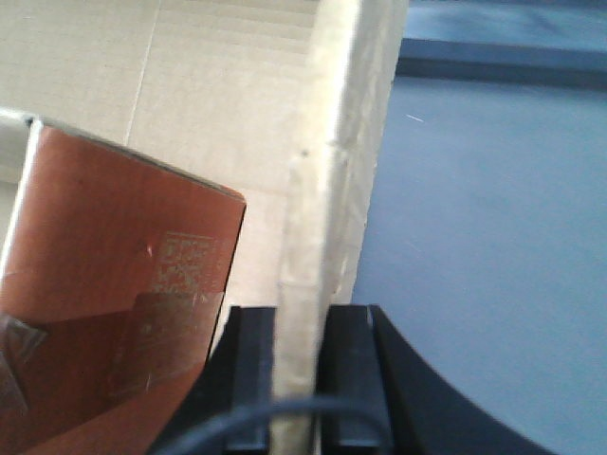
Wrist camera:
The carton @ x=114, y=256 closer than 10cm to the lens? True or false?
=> False.
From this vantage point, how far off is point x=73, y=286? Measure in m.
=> 0.148m.
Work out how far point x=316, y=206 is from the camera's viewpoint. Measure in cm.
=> 8.2cm.
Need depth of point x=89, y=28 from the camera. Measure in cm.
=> 30.9cm.
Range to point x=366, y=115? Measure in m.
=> 0.113m.
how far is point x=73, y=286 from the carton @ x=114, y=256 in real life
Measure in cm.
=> 2.0cm.
